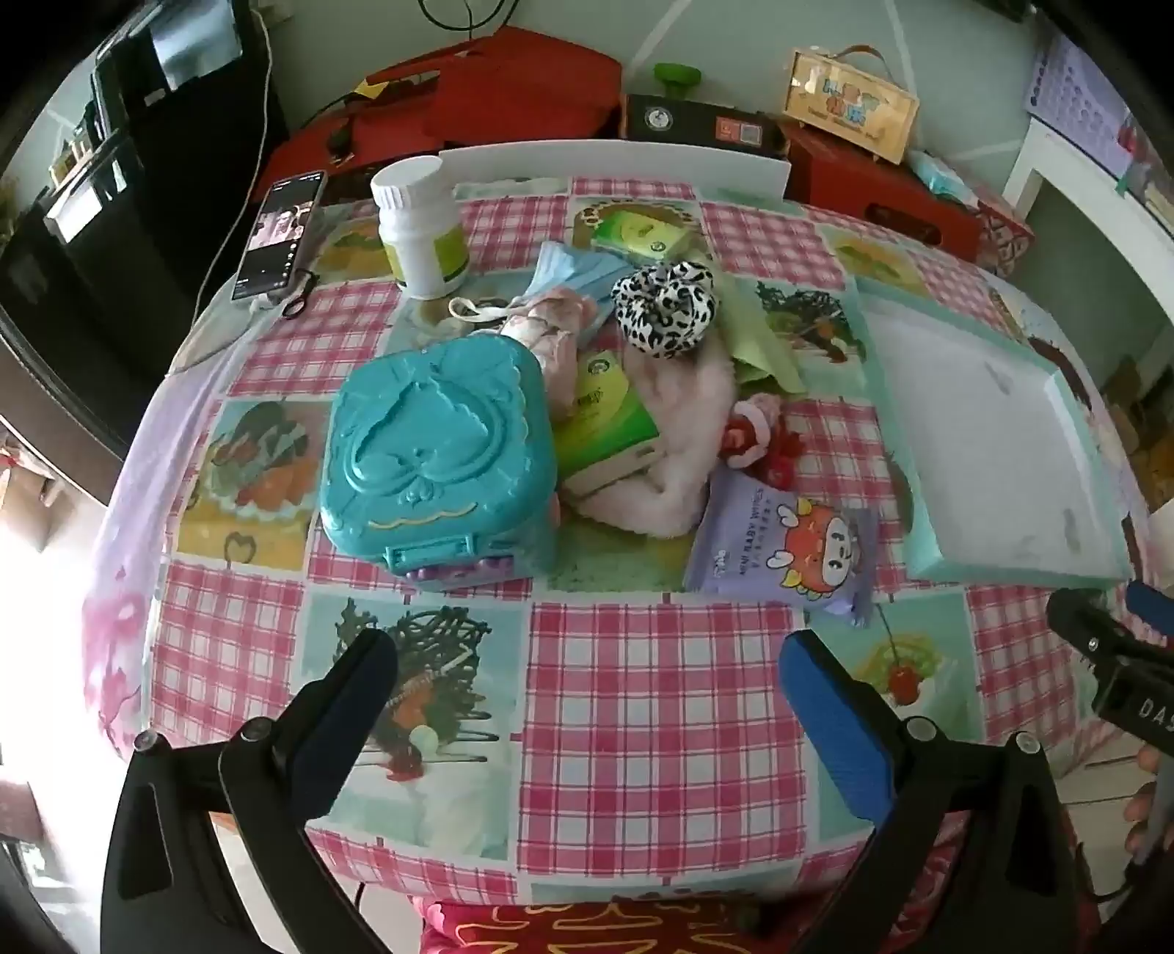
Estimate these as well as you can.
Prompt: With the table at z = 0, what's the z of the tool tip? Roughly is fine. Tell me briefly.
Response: The tool tip's height over the table is 60 millimetres.

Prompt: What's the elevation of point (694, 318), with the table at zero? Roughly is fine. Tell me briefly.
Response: Point (694, 318) is 53 millimetres above the table.

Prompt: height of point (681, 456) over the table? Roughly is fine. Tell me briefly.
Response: Relative to the table, the height of point (681, 456) is 32 millimetres.

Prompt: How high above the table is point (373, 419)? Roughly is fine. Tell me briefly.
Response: Relative to the table, the height of point (373, 419) is 85 millimetres.

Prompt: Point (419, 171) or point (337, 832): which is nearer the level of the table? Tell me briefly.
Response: The one that's lower is point (337, 832).

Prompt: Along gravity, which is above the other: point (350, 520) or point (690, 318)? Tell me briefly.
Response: Of point (350, 520) and point (690, 318), point (350, 520) is higher.

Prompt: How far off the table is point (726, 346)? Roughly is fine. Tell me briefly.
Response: Relative to the table, the height of point (726, 346) is 37 millimetres.

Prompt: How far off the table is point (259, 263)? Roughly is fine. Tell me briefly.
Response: Point (259, 263) is 24 millimetres above the table.

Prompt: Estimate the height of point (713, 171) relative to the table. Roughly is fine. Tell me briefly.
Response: Point (713, 171) is 0 millimetres above the table.

